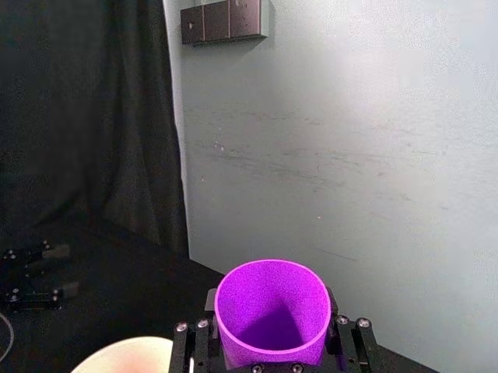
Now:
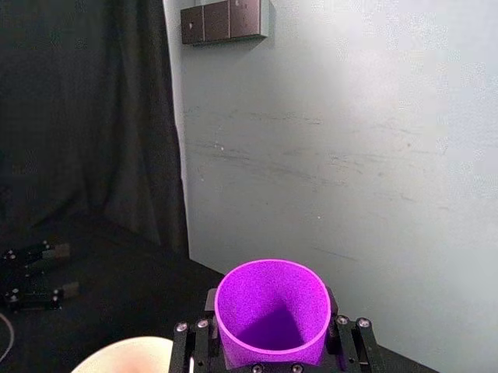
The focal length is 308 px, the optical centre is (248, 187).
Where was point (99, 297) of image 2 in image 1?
[99, 297]
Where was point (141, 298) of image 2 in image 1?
[141, 298]
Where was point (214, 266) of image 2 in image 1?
[214, 267]
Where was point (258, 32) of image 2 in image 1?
[258, 32]
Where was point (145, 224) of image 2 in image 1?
[145, 224]
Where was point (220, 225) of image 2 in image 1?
[220, 225]
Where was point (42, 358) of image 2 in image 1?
[42, 358]
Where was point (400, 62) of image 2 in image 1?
[400, 62]
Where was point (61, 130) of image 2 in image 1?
[60, 129]
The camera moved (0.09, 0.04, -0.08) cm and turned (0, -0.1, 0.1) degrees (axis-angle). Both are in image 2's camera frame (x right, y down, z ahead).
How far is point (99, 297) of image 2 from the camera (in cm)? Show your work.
In image 1: (99, 297)
Lens distortion: small
With the camera's turn undone = (99, 297) rotated by (0, 0.1, -0.1) degrees = (100, 297)
Shift in x = 100 − 99 = 1 px, too small to triangulate
Depth by eye ≈ 53.6 cm
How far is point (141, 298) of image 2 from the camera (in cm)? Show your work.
In image 1: (141, 298)
Lens distortion: small
With the camera's turn undone = (141, 298) rotated by (0, 0.1, -0.1) degrees = (142, 298)
Shift in x = 142 − 141 = 1 px, too small to triangulate
Depth by eye ≈ 53.6 cm
